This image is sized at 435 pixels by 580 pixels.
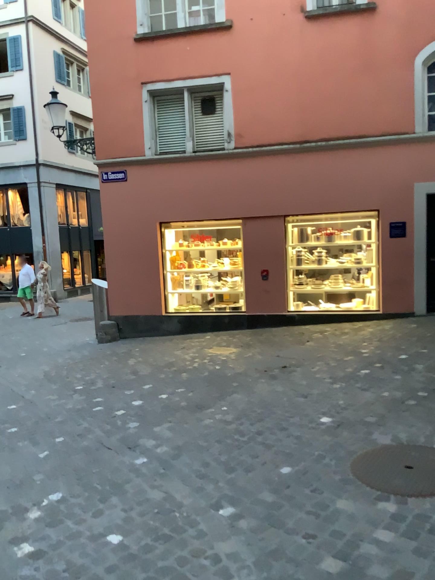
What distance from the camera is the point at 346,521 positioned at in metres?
2.53

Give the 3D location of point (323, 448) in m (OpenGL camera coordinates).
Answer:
(0.77, -1.18, -3.45)

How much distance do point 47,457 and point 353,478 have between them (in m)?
2.32

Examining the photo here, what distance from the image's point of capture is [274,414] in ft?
13.9

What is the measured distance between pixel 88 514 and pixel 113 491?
28 cm

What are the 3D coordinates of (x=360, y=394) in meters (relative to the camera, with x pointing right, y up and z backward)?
(1.35, -1.04, -4.53)

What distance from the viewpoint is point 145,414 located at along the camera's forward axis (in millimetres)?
4680

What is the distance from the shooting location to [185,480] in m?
3.16

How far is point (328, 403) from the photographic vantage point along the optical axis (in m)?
4.39

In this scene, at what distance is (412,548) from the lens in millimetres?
2252

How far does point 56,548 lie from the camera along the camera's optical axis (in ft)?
8.16

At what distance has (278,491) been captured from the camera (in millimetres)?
2898

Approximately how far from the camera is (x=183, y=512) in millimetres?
2760

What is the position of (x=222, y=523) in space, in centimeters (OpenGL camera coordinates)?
(3, -130, -261)
